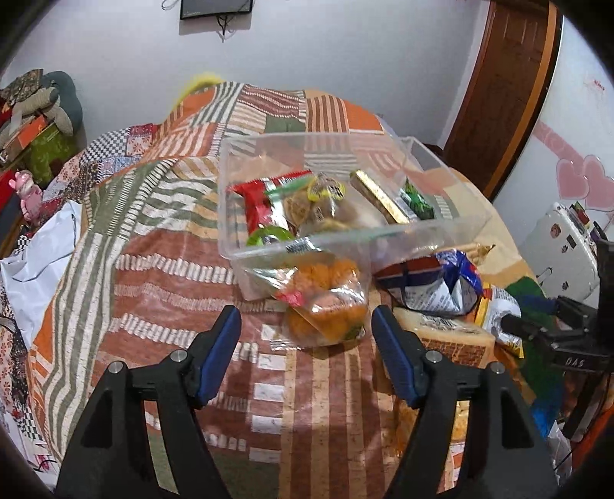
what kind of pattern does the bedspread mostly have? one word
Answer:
striped
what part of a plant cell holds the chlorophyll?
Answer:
chlorophyll is held in the chloroplasts.
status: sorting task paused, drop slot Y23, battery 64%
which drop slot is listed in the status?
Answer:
the drop slot is Y23.
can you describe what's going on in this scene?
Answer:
a see-through plastic bin with some packaged items in it sits on a bed with a patterned cover, and more packets are lying in front of it. dark gripper fingers with blue pads reach in from the bottom. there's a pale wall behind, a brown door at the back right and pink hearts on the wall at the right.
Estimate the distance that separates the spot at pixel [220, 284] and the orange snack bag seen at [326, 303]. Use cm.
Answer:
10.7 cm.
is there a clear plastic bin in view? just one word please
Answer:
yes
